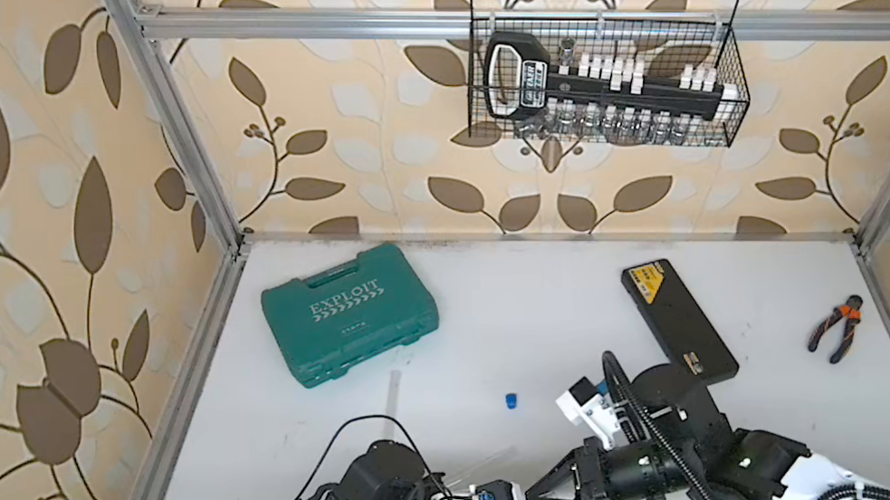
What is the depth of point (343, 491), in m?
0.591
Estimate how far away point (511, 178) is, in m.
1.159
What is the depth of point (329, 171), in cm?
114.9
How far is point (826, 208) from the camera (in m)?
1.209
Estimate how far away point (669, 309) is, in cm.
110.7
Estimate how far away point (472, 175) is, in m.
1.152
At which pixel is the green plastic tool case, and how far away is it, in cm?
(327, 322), 104.8 cm
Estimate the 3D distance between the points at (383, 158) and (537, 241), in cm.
32.0
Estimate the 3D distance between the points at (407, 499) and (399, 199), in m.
0.707
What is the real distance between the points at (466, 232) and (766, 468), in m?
0.786
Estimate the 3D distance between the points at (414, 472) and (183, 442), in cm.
55.4
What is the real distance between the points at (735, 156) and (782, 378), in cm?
37.9
